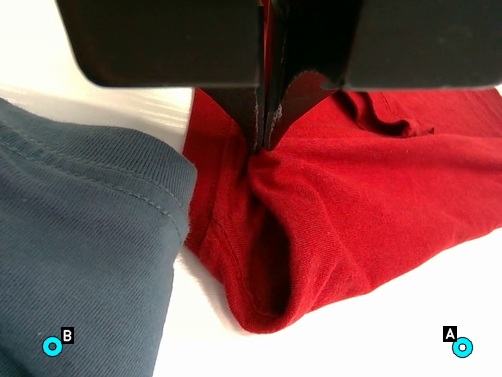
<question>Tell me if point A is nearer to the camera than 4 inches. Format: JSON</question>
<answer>{"estimate": false}</answer>
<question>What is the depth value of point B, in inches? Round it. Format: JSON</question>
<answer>{"estimate_in": 3}</answer>
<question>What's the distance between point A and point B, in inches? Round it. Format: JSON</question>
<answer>{"estimate_in": 9}</answer>
